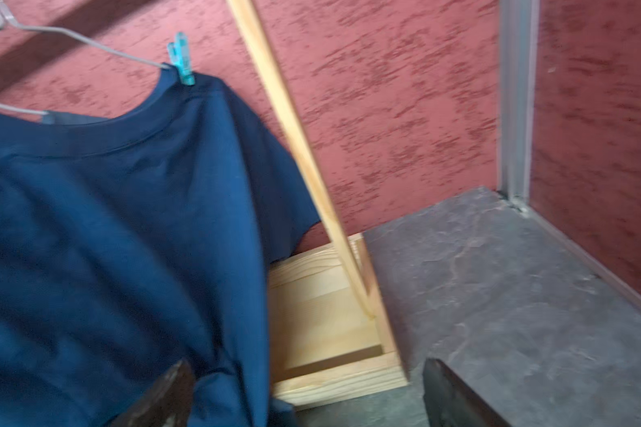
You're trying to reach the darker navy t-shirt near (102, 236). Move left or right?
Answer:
left
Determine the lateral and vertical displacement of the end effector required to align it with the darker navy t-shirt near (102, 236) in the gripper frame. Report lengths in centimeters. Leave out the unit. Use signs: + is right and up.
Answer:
(-19.5, -4.0)
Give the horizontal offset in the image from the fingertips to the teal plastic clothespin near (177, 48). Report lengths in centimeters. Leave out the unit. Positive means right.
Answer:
-15.5
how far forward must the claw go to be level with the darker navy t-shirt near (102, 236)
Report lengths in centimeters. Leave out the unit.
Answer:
16.3
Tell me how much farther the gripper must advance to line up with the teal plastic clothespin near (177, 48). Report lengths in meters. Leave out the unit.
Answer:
0.316
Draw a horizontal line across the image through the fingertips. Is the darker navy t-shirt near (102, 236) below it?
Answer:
no
